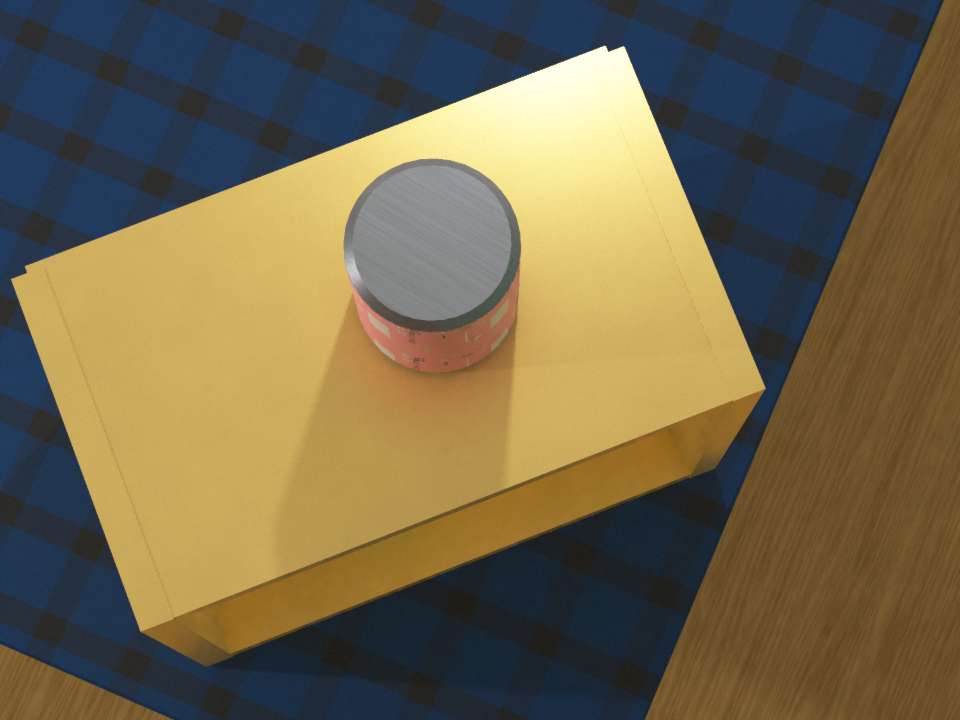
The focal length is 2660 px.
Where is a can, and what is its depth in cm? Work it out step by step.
Location: (434, 264)
Opposite edges: (351, 286), (520, 243)
Span in pixels = sqrt((520 - 351)^2 + (286 - 243)^2) = 174 px
Real span ≈ 7.3 cm
Depth = focal length * real span / span in pixels = 2660 * 7.3 / 174 = 111.6 cm
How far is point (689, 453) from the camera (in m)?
1.433
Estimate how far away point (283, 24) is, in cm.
152.4
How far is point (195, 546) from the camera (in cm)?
119.4
